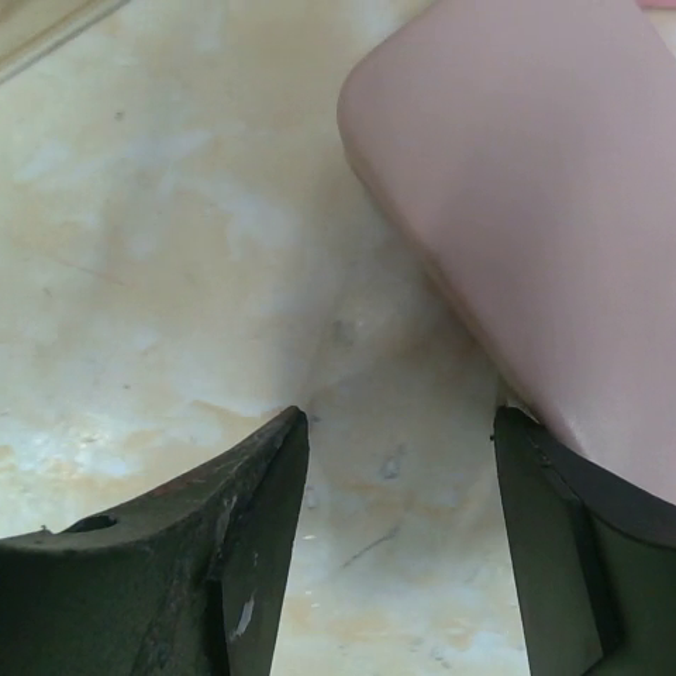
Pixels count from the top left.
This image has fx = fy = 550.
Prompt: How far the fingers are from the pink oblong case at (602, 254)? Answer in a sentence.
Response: From the end effector fingertips to the pink oblong case at (602, 254) it is 66 mm.

